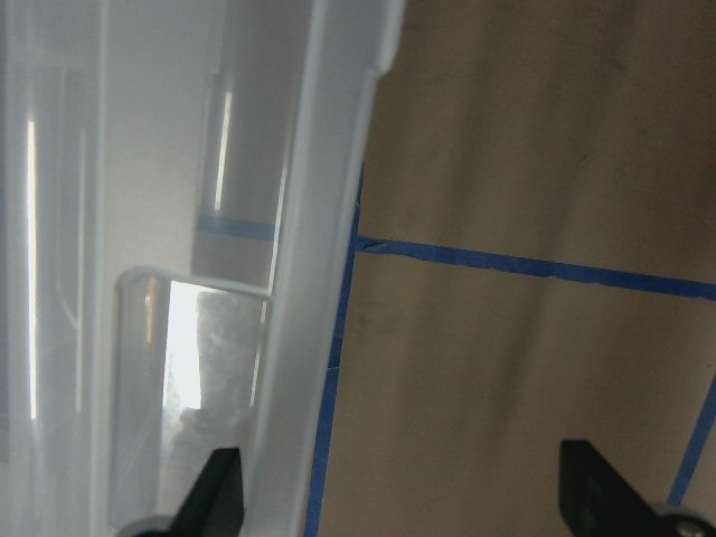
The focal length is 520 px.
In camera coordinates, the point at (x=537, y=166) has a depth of 28.7 cm.
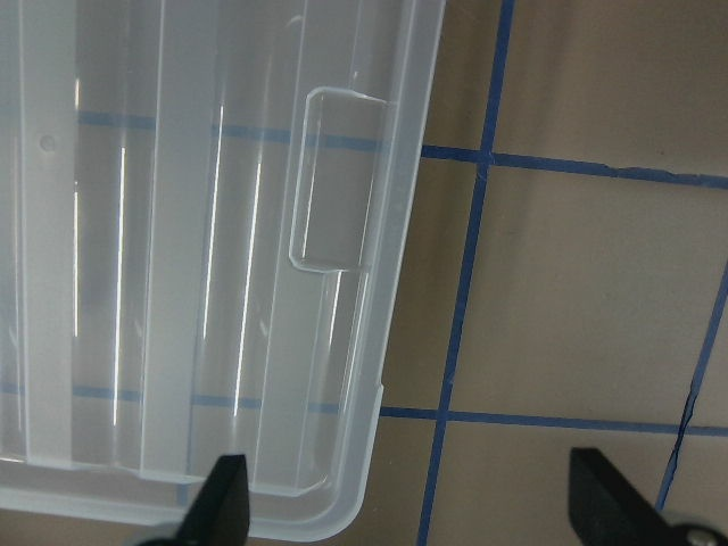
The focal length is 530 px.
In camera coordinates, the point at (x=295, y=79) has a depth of 41.1 cm.
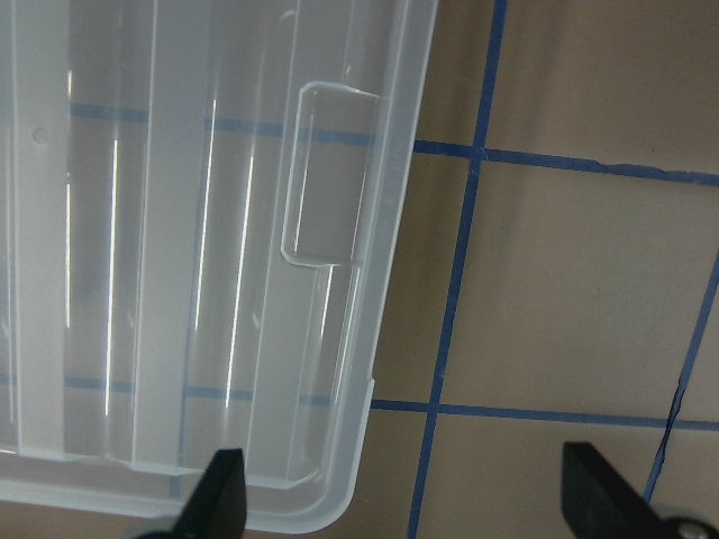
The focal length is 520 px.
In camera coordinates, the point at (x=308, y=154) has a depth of 42.5 cm.
